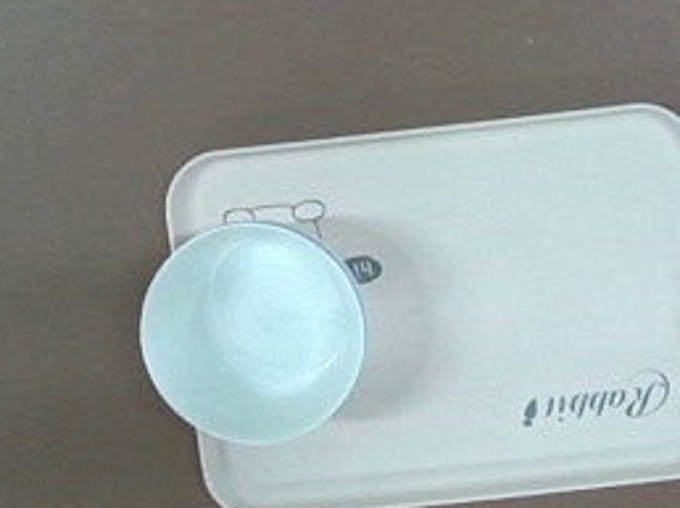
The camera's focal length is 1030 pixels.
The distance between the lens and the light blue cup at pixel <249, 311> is 58 centimeters.
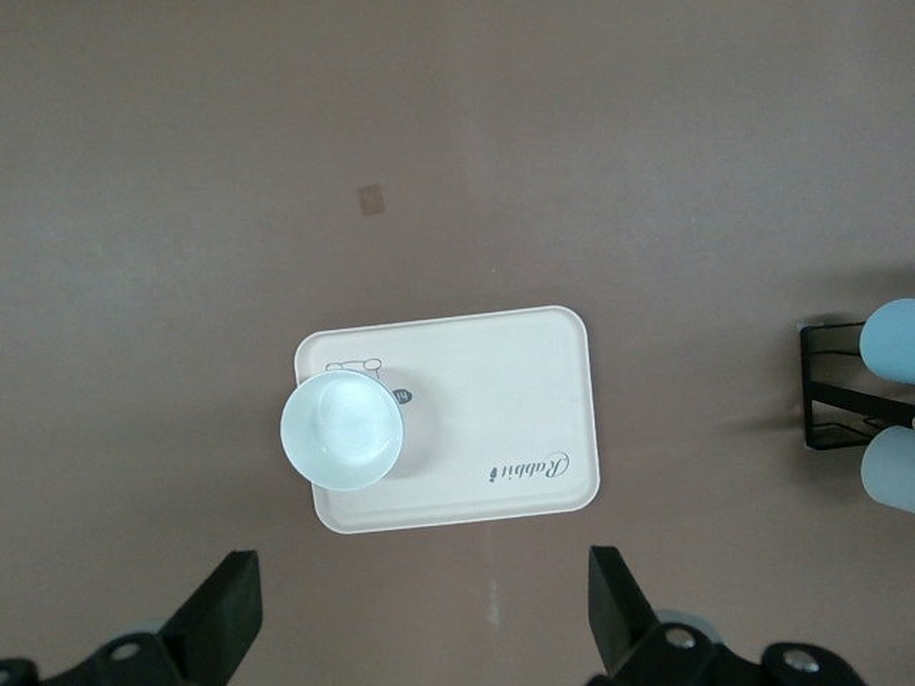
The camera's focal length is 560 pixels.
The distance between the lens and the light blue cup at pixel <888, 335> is 47 centimeters.
